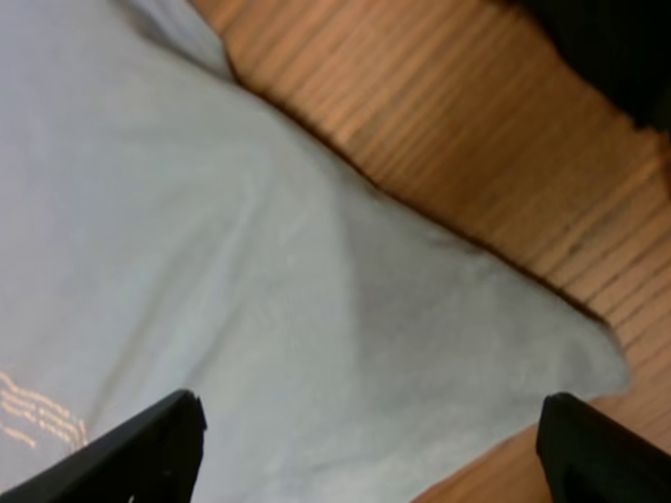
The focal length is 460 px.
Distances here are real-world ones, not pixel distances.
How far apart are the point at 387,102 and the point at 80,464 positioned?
159 millimetres

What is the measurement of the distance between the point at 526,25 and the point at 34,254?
0.826 ft

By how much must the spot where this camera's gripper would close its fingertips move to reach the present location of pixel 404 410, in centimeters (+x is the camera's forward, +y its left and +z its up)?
(13.7, -2.9, -4.7)

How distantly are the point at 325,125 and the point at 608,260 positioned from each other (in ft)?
0.442

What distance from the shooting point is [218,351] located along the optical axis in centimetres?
23.9

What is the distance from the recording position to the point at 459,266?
0.199 metres

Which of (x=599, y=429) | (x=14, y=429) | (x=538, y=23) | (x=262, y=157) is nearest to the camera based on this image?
(x=599, y=429)

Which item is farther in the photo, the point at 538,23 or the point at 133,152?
the point at 133,152

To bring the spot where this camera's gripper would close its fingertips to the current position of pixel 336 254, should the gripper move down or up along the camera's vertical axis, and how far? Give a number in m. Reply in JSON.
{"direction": "up", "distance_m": 0.033}

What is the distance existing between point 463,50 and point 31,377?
28.5cm

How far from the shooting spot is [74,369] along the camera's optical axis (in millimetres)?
261

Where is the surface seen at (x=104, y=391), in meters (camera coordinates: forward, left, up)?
(0.263, 0.129, -0.079)

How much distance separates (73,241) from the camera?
23.3 cm

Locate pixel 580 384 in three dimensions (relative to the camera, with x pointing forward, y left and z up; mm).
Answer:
(208, -118, -64)

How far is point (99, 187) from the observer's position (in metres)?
0.220

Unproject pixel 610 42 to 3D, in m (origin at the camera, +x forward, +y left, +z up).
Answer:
(0.151, -0.097, 0.074)

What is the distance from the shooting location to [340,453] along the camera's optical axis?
0.812 ft

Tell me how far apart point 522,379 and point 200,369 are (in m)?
0.164

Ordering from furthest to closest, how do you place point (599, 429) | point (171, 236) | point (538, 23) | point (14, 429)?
point (14, 429)
point (171, 236)
point (538, 23)
point (599, 429)

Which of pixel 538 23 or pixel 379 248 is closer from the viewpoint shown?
pixel 538 23

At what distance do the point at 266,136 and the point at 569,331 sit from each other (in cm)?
16.2

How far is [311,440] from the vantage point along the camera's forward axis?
248mm

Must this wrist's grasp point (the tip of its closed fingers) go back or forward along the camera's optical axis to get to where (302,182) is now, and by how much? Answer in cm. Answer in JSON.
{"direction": "forward", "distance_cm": 10.5}

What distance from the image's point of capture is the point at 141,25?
0.192m

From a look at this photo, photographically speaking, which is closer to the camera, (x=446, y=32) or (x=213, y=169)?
(x=446, y=32)

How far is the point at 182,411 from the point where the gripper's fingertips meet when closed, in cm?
3.7

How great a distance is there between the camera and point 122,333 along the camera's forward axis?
0.808 feet
